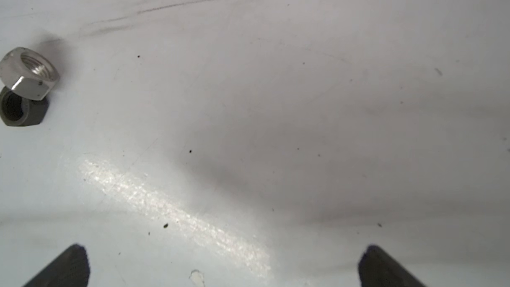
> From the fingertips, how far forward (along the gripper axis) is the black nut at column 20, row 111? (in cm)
Roughly 7.3 cm
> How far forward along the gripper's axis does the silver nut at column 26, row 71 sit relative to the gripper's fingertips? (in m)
Roughly 0.065 m
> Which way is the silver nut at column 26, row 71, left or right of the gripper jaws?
Left
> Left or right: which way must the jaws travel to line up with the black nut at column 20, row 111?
Left
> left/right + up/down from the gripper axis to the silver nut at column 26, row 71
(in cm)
Left by 9.2 cm / up by 3.9 cm
